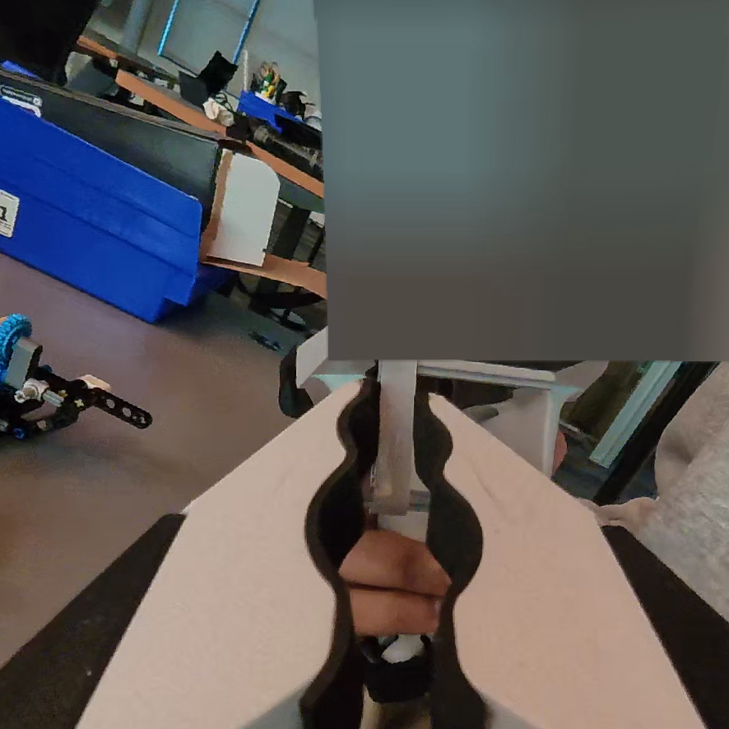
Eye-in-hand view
- How far from the camera would you say point (197, 327) is?
- 577 millimeters
- How far from the camera would you say point (214, 660) is?
- 72 millimeters
- How far from the camera would you say point (665, 615) is?
- 74 millimeters
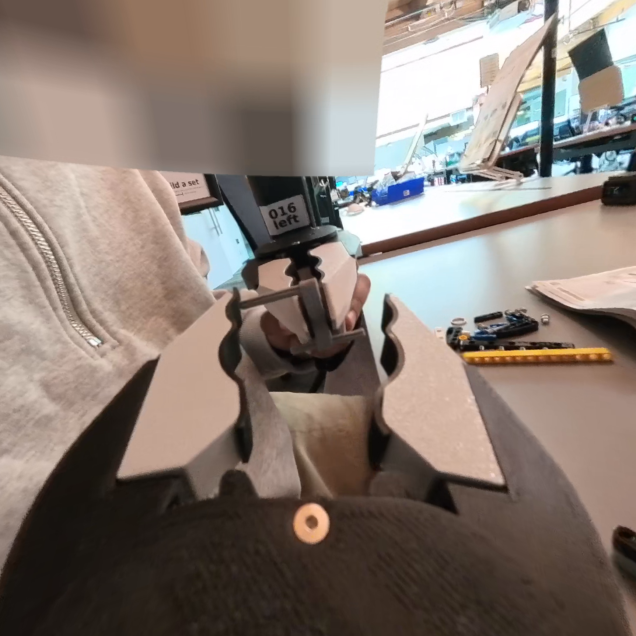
- How far from the camera would you say point (488, 207) is?
- 823 millimeters
- How far from the camera would you say the yellow beam at pixel (533, 356) is?
- 251 millimeters
- How far from the camera would you say point (328, 258) is?
- 191 millimeters
